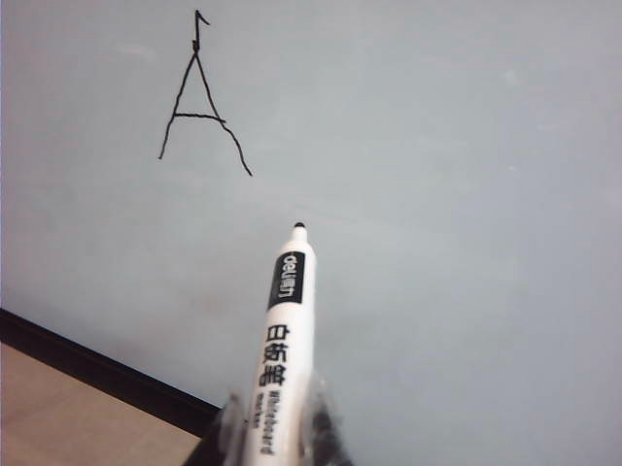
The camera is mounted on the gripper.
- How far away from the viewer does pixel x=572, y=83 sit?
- 25.2 centimeters
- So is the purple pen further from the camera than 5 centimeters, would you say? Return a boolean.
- This image doesn't seem to have a purple pen in it.
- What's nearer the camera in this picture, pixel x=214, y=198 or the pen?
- the pen
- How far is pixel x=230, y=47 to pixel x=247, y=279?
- 18.2 centimeters
